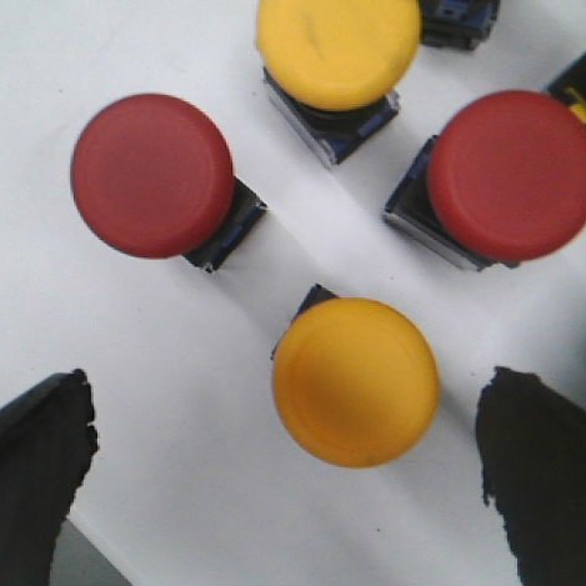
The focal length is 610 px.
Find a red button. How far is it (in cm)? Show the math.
Pixel: (153, 178)
Opposite edges: (71, 175), (233, 175)
Size in the image = 233 − 71 = 162 px
True size ≈ 3.7 cm
Depth = focal length × true size / size in the image = 610 × 3.7 / 162 = 13.9 cm
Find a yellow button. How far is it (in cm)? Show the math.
Pixel: (355, 369)
Opposite edges: (355, 299), (355, 466)
Size in the image = 466 − 299 = 167 px
True size ≈ 3.8 cm
Depth = focal length × true size / size in the image = 610 × 3.8 / 167 = 13.9 cm
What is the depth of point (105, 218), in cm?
14.1
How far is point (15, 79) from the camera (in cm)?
21.9
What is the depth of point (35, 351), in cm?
21.6
